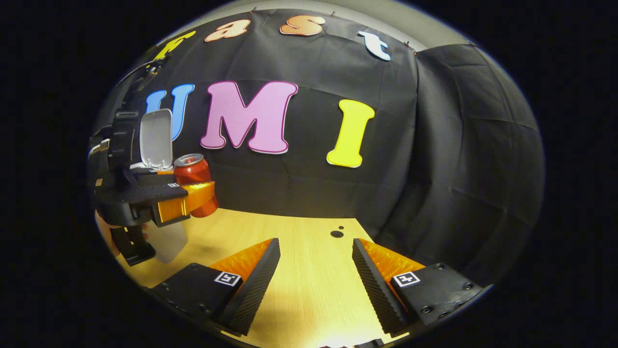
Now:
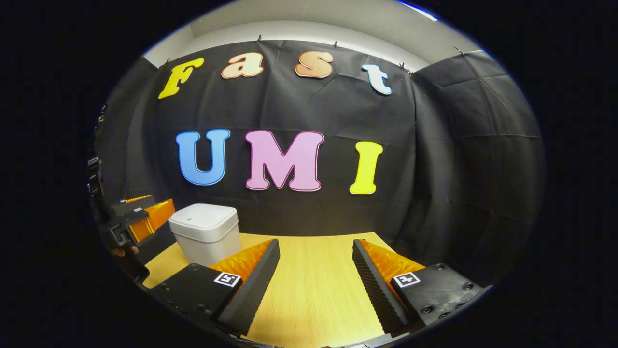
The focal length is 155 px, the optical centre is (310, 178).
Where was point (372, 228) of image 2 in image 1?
[353, 214]
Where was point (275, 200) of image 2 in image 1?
[232, 163]
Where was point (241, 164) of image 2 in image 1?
[200, 119]
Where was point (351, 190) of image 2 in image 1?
[329, 159]
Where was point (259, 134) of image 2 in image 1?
[222, 85]
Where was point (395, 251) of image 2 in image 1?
[379, 244]
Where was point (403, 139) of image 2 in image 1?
[401, 108]
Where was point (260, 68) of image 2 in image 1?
[244, 30]
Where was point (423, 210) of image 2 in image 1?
[419, 197]
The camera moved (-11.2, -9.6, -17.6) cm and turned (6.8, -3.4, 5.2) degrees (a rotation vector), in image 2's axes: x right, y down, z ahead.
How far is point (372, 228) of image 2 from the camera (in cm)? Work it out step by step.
Match in image 1: (353, 214)
Lens distortion: too large to triangulate
Depth ≈ 89.4 cm
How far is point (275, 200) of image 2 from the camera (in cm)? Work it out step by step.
Match in image 1: (232, 163)
Lens distortion: too large to triangulate
Depth ≈ 76.3 cm
